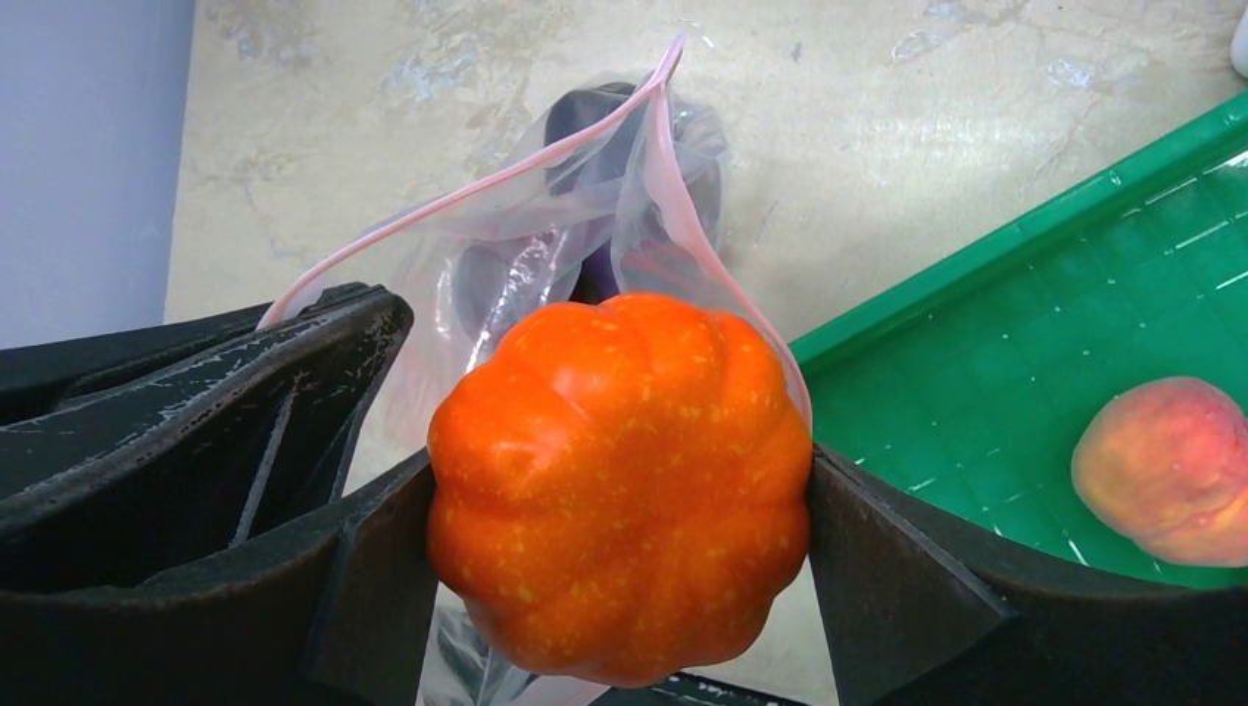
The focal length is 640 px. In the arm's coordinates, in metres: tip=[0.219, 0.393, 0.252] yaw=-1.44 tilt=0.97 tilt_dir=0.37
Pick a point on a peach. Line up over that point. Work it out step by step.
Peach: pixel (1158, 464)
Going straight down, the gripper lands at: (627, 474)
Offset right in the image ~ 0.164 m
Offset up in the image ~ -0.003 m
Image right, in the arm's axes = (cos(yaw), sin(yaw)) = (cos(-1.44), sin(-1.44)) = (0.130, -0.991)
Image up, in the arm's axes = (-sin(yaw), cos(yaw)) = (0.991, 0.130)
Move = offset right * image right + offset up * image up = 0.164 * (0.130, -0.991) + (-0.003) * (0.991, 0.130) = (0.018, -0.163) m
Goal = tip + move = (0.219, 0.393) + (0.018, -0.163) = (0.237, 0.230) m
Distance to move = sqrt(0.018**2 + (-0.163)**2) = 0.164 m
Lined up already (within 0.02 m)? 0.164 >= 0.02, so no
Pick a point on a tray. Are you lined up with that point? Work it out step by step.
Tray: pixel (964, 374)
Going straight down, the gripper lands at: (627, 474)
Offset right in the image ~ 0.105 m
Offset up in the image ~ 0.040 m
Image right, in the arm's axes = (cos(yaw), sin(yaw)) = (cos(-1.44), sin(-1.44)) = (0.130, -0.991)
Image up, in the arm's axes = (-sin(yaw), cos(yaw)) = (0.991, 0.130)
Move = offset right * image right + offset up * image up = 0.105 * (0.130, -0.991) + 0.040 * (0.991, 0.130) = (0.053, -0.099) m
Goal = tip + move = (0.219, 0.393) + (0.053, -0.099) = (0.272, 0.294) m
Distance to move = sqrt(0.053**2 + (-0.099)**2) = 0.112 m
Lined up (within 0.02 m)? 0.112 >= 0.02, so no
